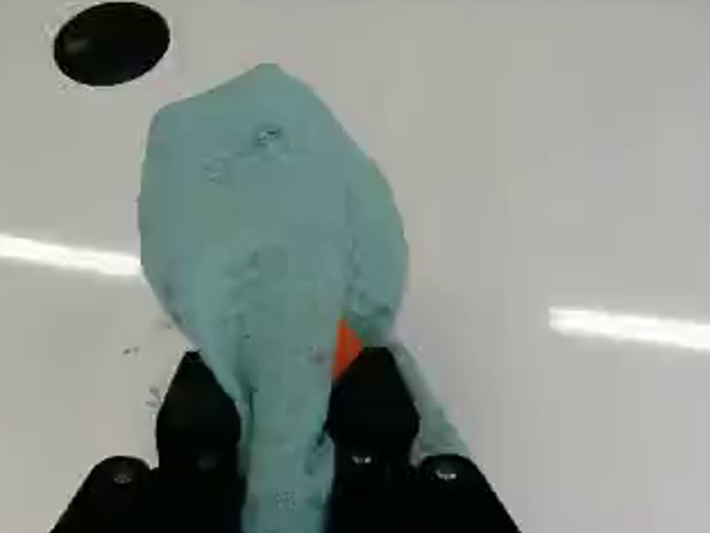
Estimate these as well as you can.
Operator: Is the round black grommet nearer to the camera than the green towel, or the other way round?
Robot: Comparing the green towel and the round black grommet, the smaller distance from the camera belongs to the green towel.
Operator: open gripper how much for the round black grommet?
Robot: A grasp on the round black grommet requires a jaw opening of about 0.087 meters.
